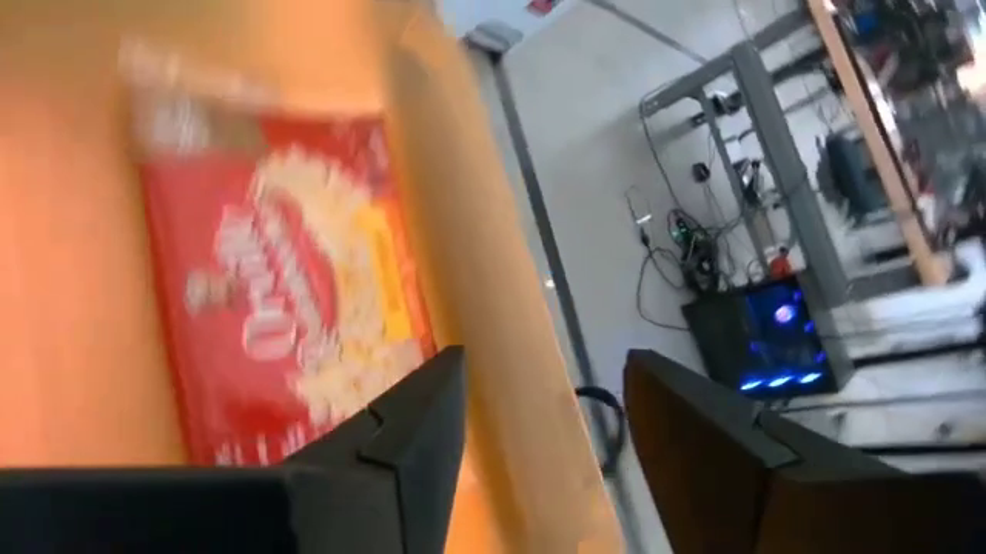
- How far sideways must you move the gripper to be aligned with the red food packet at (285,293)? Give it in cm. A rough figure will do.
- For the red food packet at (285,293): 9 cm left.
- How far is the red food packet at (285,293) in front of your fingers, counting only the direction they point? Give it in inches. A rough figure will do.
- Estimated 3 in.
